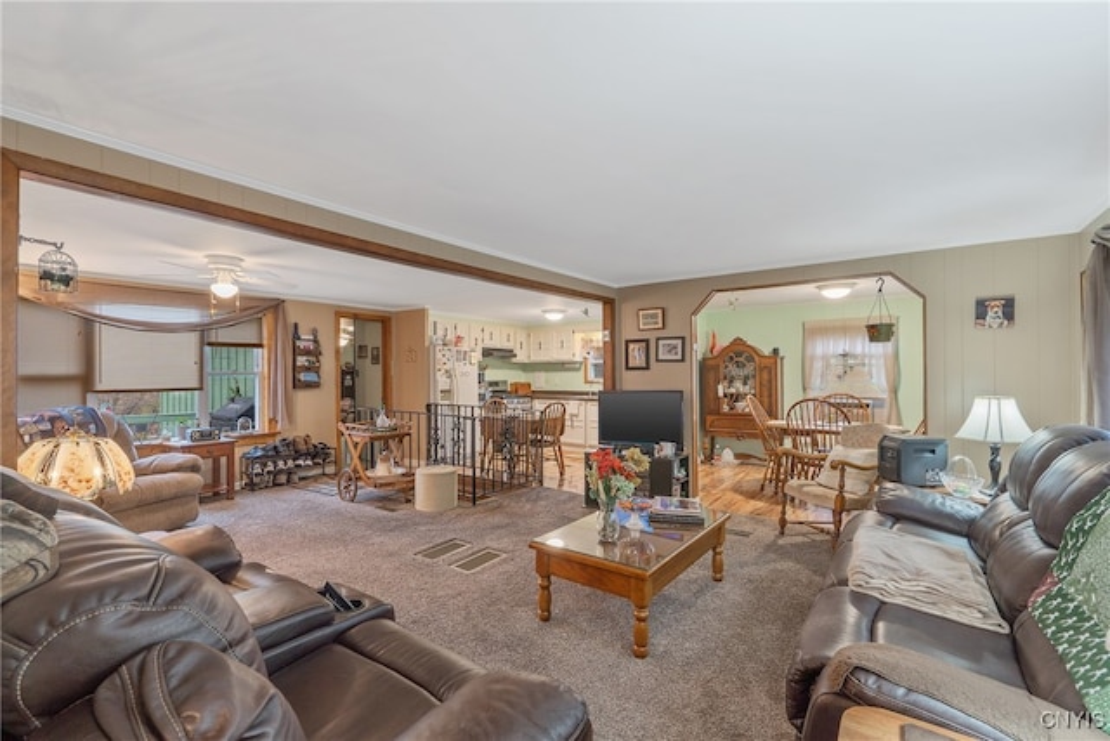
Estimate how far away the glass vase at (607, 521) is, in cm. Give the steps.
Endpoints: (609, 499), (609, 543)
Physical size ≈ 23.8 cm
Apparent size = 543 − 499 = 44 px
Focal length ≈ 500 px
Distance = focal length × physical size ÷ apparent size = 500 × 23.8 ÷ 44 = 270.5 cm
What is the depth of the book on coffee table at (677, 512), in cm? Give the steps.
Endpoints: (649, 508), (705, 512)
Physical size ≈ 35.0 cm
Apparent size = √((705 − 649)² + (512 − 508)²) = 56 px
Distance = focal length × physical size ÷ apparent size = 500 × 35.0 ÷ 56 = 312.5 cm
